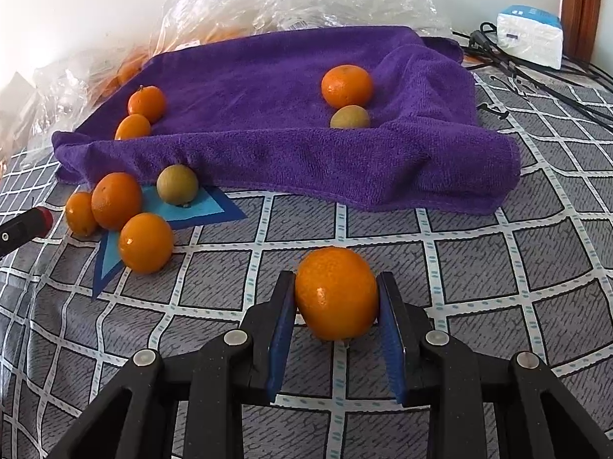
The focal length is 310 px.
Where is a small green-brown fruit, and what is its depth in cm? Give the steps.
Position in the image: (350, 117)
Opposite edges: (331, 118), (369, 116)
Size in the image = sqrt((369 - 331)^2 + (118 - 116)^2) = 38 px
Physical size: about 2.4 cm
Distance from the camera = focal length * physical size / size in the image = 310 * 2.4 / 38 = 19.6 cm
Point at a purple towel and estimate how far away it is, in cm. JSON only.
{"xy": [281, 143], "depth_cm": 15.9}
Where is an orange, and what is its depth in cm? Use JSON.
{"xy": [346, 85], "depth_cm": 20.9}
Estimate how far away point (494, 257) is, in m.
0.130
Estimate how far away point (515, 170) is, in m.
0.121
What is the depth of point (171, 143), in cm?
17.0
